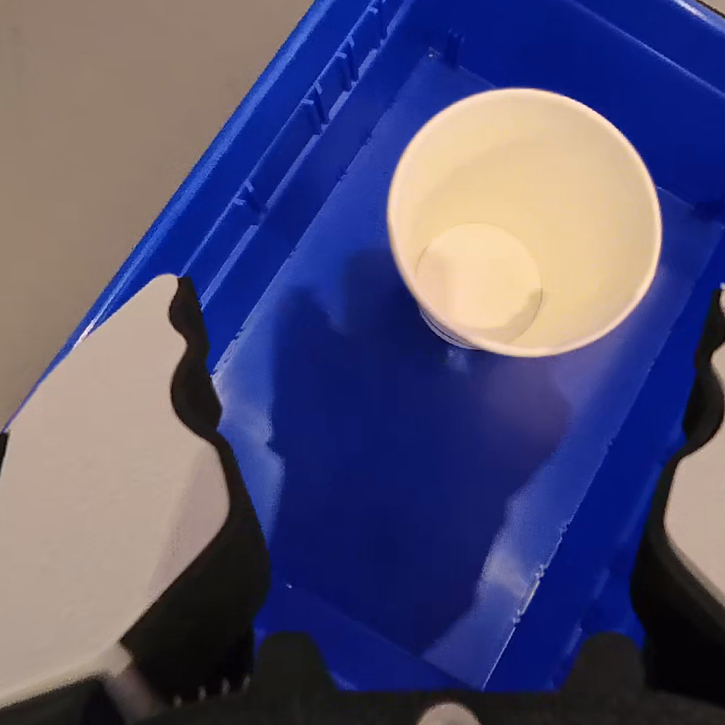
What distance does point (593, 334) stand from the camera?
18.6 centimetres

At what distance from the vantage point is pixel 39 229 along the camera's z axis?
31.2 centimetres

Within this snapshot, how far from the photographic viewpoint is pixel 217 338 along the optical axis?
0.284 metres

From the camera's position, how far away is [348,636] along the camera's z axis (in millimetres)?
288

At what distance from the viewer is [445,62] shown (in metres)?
0.304

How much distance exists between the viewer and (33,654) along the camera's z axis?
0.214 ft

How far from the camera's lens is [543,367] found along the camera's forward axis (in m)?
0.294

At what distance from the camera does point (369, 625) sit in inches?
11.46

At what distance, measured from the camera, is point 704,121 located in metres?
0.240

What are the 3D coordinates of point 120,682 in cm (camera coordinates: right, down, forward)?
(-2.2, 3.0, 6.4)
